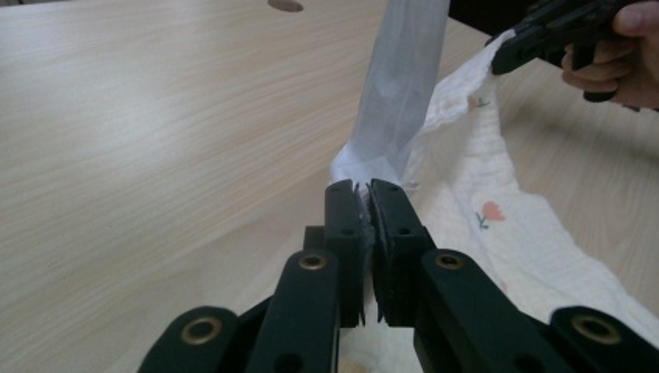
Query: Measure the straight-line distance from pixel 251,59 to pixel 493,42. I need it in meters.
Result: 0.220 meters
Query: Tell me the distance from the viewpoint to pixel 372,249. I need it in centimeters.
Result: 9.1 centimeters
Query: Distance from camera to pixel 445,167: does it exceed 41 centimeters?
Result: Nope
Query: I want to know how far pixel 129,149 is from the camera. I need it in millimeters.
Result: 224 millimeters
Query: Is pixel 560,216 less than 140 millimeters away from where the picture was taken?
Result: Nope
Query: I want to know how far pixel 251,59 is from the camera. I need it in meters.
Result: 0.336 meters
